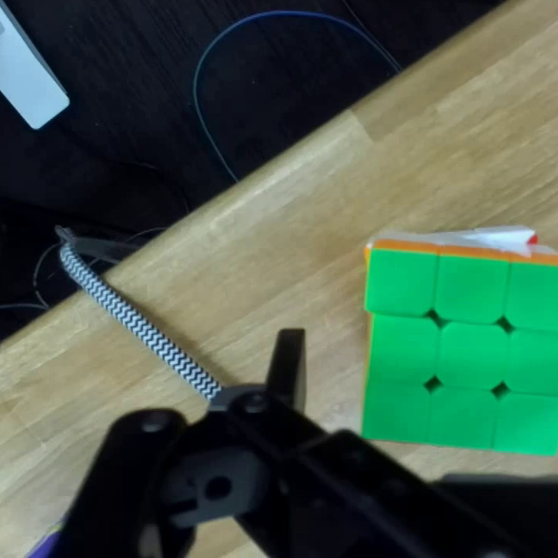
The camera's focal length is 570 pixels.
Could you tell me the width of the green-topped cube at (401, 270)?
~0.7 in.
